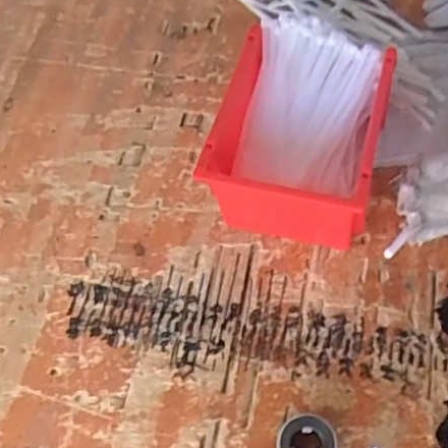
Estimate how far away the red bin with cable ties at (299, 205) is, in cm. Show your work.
Opposite edges: (262, 29), (225, 222)
Actual size: about 20.2 cm
Apparent size = sqrt((262 - 225)^2 + (222 - 29)^2) = 197 px
Focal length: about 570 px
Depth = focal length * actual size / apparent size = 570 * 20.2 / 197 = 58.4 cm
